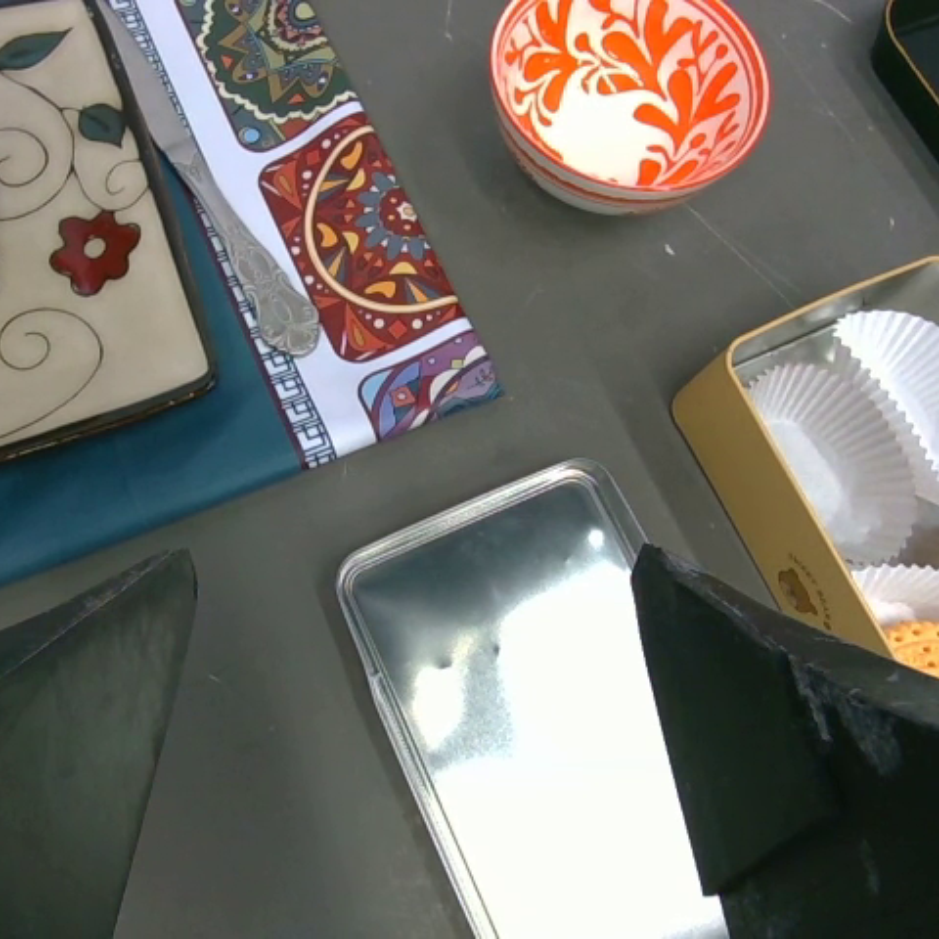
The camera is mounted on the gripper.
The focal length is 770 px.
(1) Is the paper cup at (840, 450) in the direction the gripper goes when it moves right in the camera image?
[a] no
[b] yes
Solution: b
(2) Suppose a sheet of paper hides the photo's right half. Would most of the paper cup at (840, 450) be hidden?
[a] no
[b] yes
Solution: b
(3) If the camera panned left, would the round orange cookie at (928, 646)'s distance from the centre of the view grow?
[a] no
[b] yes
Solution: b
